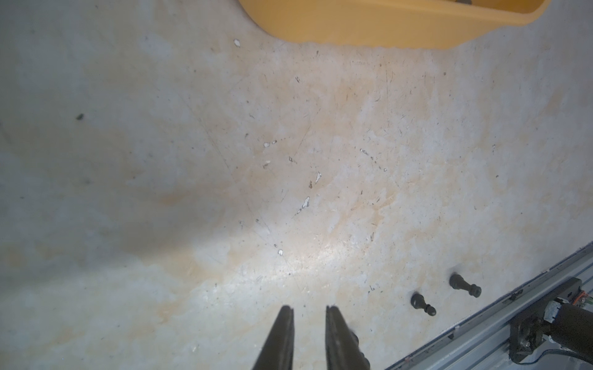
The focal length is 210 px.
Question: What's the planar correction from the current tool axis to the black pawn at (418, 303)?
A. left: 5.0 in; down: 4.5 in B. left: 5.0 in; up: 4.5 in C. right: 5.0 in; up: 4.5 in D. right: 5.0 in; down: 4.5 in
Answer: D.

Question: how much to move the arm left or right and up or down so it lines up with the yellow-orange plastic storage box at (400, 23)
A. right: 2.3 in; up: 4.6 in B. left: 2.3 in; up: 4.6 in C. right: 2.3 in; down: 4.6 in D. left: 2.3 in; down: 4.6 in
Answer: A.

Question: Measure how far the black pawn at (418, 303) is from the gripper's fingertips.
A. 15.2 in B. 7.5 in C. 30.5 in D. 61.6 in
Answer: B.

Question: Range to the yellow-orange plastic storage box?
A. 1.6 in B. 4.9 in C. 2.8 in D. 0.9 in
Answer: B.

